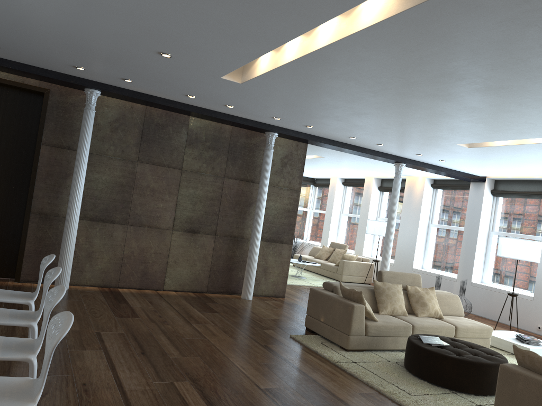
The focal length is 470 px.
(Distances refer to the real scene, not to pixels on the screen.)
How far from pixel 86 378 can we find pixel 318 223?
13.3 meters

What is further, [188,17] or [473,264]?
[473,264]

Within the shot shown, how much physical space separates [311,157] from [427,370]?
23.9ft

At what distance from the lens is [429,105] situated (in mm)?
5331

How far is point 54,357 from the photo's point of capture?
410 cm

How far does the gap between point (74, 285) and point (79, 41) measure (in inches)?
147

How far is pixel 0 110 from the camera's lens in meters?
6.70

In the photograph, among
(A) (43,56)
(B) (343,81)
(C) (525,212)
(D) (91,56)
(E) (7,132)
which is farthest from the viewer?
(C) (525,212)

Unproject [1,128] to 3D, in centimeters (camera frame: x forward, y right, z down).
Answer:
(672, -385, -107)

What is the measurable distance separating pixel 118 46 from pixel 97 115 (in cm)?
244

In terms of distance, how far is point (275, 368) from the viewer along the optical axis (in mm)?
4666

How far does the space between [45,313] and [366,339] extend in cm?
389

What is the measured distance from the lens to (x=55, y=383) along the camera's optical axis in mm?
3576

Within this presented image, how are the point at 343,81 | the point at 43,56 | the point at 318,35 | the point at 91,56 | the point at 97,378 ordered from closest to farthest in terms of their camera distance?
the point at 97,378 < the point at 318,35 < the point at 343,81 < the point at 91,56 < the point at 43,56

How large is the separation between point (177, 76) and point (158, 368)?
3373mm

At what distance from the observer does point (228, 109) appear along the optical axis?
23.5 feet

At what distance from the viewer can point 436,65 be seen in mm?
4052

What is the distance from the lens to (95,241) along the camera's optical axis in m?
7.14

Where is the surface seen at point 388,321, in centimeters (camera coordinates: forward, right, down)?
(597, 150, 151)

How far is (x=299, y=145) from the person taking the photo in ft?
28.4

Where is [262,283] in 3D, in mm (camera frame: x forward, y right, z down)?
(8468, -148, 1456)

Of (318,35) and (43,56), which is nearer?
(318,35)

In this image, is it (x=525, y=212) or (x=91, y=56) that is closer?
(x=91, y=56)
